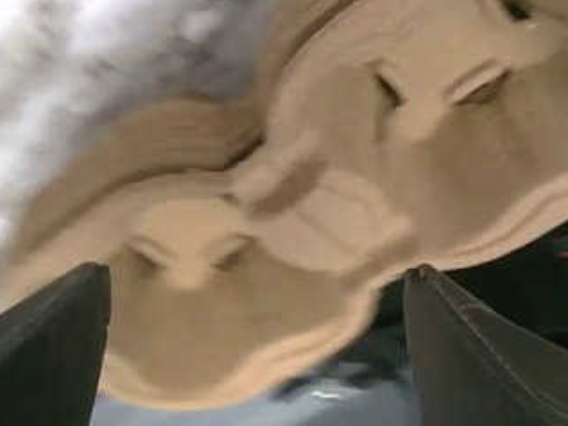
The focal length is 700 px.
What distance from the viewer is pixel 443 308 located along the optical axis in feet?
0.385

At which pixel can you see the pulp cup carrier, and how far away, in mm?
(425, 165), 229 mm

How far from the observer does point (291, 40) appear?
173 millimetres

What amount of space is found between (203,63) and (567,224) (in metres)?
0.173

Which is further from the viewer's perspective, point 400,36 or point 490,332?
point 400,36

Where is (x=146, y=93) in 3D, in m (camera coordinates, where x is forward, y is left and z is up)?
(0.252, 0.050, 0.043)

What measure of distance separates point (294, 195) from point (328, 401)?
21.8 centimetres

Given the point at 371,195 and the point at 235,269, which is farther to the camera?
the point at 235,269

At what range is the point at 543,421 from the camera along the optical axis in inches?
2.85

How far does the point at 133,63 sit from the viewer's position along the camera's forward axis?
24.3cm

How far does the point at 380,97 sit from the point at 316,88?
0.053 metres

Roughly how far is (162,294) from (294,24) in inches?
5.20

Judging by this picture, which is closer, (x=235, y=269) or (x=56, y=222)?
(x=56, y=222)

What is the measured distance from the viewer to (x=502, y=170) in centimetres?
21.6

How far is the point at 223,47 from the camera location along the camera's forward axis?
0.791 feet

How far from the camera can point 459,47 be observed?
0.710ft

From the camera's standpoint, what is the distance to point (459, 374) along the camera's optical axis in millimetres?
106

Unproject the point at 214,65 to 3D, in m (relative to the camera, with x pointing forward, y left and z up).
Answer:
(0.246, 0.025, 0.052)
